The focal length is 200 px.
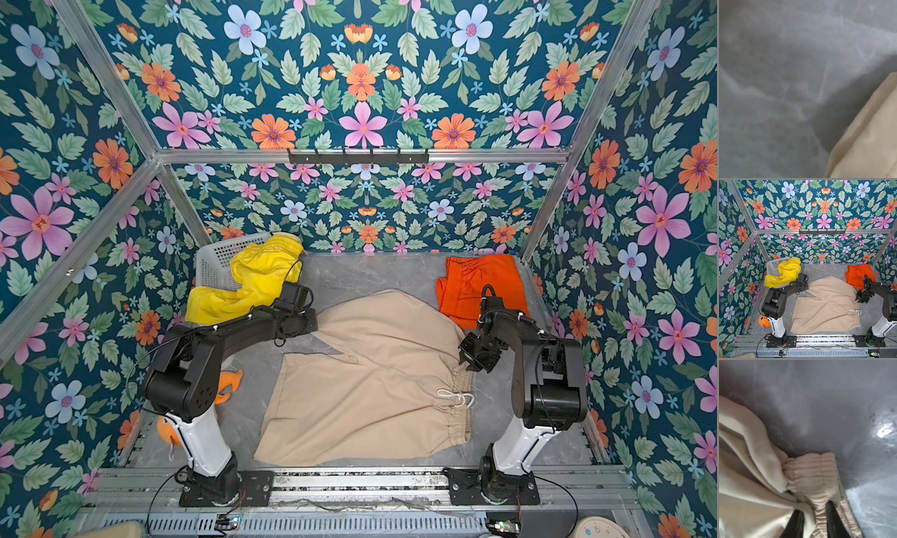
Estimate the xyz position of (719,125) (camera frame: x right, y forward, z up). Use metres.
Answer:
(-0.050, 0.124, -0.020)

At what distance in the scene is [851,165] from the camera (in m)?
0.119

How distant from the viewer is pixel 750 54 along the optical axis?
127 mm

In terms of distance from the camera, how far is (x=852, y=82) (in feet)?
0.425

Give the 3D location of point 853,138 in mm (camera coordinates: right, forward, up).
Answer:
(29, 124, -29)

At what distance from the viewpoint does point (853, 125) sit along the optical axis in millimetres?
126

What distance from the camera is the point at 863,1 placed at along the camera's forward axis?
5.21 inches

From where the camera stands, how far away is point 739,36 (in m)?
0.127

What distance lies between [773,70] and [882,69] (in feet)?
0.233

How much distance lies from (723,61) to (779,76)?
0.110 feet

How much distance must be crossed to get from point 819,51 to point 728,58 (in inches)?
2.16

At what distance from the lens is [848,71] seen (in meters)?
0.130

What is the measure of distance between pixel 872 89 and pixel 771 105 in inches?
2.57

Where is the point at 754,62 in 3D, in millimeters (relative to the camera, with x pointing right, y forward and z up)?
(-32, 127, 15)

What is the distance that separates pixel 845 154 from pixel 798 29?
0.079 metres

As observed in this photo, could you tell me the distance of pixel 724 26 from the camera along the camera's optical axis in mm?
126

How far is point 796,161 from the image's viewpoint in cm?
12.5

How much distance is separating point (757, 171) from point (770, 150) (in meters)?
0.013
